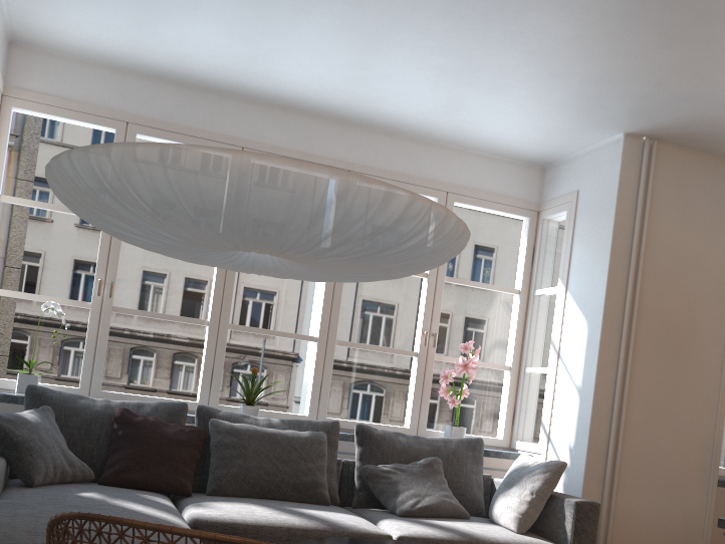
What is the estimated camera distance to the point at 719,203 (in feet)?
18.1

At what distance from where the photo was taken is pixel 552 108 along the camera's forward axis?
512 centimetres

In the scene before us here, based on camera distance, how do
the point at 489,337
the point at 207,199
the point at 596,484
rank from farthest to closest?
the point at 489,337, the point at 596,484, the point at 207,199

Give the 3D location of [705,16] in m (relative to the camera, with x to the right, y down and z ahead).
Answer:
(1.44, -1.06, 3.83)

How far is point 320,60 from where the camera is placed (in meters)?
4.91

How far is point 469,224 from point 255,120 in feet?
169

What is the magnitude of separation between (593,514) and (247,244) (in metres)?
2.56

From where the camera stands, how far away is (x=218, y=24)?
4631mm

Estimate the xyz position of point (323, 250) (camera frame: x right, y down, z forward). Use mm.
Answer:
(-122, -66, 2835)

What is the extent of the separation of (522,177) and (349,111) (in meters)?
1.33

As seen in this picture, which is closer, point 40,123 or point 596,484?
point 596,484

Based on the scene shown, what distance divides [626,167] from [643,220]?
332 millimetres

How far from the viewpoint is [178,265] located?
5998 centimetres

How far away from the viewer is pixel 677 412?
5289mm

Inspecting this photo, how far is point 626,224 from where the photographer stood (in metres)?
5.30

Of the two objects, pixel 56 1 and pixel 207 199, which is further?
pixel 56 1

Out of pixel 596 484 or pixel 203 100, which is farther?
pixel 203 100

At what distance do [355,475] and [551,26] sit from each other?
8.36 ft

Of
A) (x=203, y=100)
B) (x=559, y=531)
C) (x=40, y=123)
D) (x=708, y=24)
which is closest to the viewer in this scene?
(x=708, y=24)

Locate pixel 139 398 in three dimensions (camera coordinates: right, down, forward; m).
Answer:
(-1.33, 0.75, 5.26)

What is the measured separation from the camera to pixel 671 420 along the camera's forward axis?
5270 millimetres

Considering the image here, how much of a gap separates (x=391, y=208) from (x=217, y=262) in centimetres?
93

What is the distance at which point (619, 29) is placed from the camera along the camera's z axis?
13.3ft
